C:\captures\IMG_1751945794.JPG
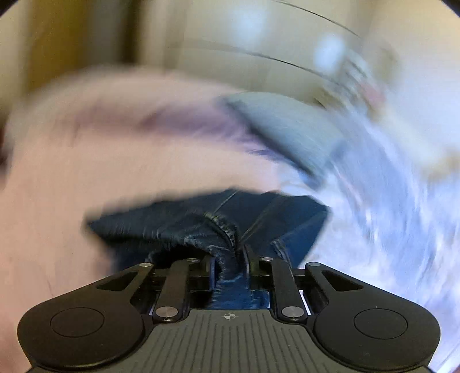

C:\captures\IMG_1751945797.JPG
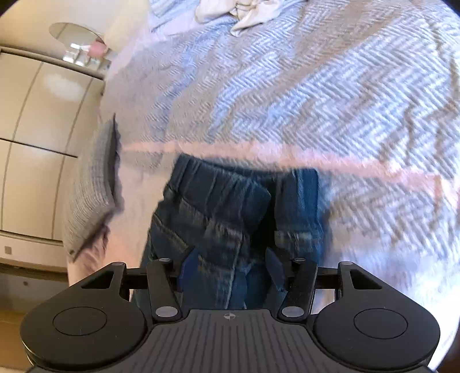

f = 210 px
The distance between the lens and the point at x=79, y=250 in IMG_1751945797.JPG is 54 centimeters.
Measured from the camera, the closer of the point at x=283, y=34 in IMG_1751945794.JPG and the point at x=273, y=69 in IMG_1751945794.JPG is the point at x=283, y=34 in IMG_1751945794.JPG.
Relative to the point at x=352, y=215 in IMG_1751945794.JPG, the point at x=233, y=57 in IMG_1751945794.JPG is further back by 117 centimeters.
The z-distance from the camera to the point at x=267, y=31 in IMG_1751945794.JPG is 143 centimeters.
